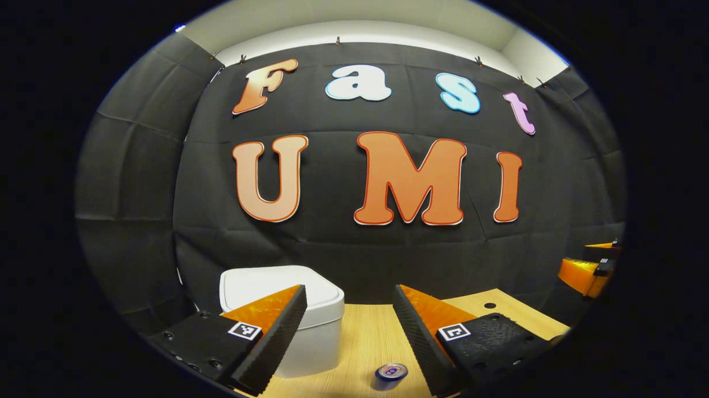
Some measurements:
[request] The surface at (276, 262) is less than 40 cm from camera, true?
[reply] no
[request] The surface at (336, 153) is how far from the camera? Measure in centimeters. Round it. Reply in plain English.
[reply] The z-distance from the camera to the surface at (336, 153) is 55 cm.
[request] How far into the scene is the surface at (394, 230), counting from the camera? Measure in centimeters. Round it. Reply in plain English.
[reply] From the viewpoint of this photo, the surface at (394, 230) is 56 cm away.
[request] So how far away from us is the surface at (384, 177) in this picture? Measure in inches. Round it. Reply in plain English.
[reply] From the viewpoint of this photo, the surface at (384, 177) is 21 in away.
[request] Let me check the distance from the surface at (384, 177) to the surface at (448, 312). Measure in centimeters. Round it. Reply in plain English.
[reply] A straight line from the surface at (384, 177) to the surface at (448, 312) would be 48 cm long.
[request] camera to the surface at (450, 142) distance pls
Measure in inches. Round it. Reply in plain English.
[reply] The camera sees the surface at (450, 142) at a depth of 20 in.
